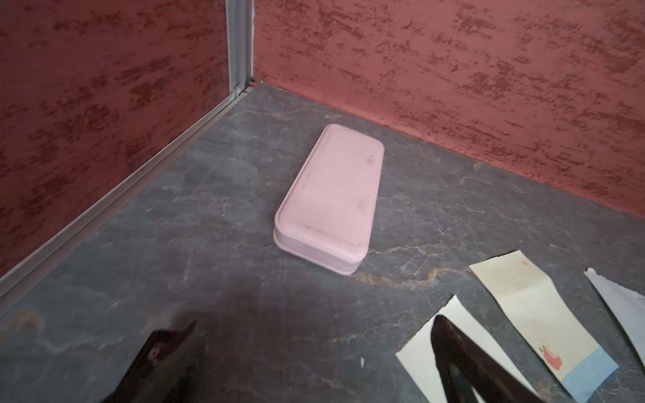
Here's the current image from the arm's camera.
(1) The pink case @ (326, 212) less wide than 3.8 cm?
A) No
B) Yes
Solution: A
